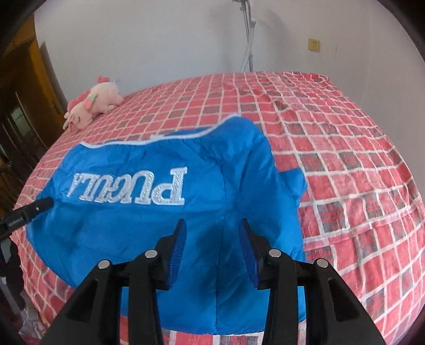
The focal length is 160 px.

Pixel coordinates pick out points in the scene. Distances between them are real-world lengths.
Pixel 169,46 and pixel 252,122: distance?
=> 1074 millimeters.
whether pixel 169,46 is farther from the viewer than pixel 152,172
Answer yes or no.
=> Yes.
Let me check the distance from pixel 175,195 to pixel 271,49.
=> 1134 millimeters.
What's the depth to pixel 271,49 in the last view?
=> 756 millimeters.
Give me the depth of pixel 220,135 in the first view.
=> 216 millimeters.
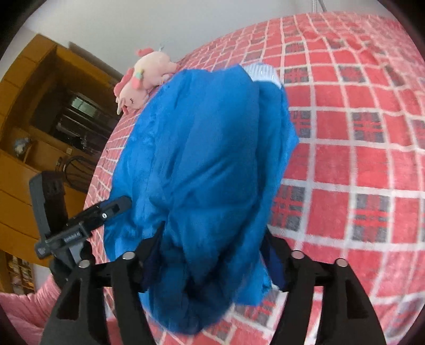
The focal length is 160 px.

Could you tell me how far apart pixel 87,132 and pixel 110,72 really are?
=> 3060 millimeters.
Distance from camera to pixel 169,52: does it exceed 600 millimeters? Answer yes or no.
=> Yes.
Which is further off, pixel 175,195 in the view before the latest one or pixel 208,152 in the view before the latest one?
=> Pixel 208,152 in the view before the latest one.
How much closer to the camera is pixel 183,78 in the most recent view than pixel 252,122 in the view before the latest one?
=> 70 millimeters.
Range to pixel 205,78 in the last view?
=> 133 millimeters.
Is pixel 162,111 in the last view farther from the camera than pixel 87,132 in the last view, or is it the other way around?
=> Pixel 87,132 in the last view.
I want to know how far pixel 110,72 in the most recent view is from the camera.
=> 1237 millimeters.
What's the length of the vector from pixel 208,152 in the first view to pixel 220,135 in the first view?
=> 30 millimeters.
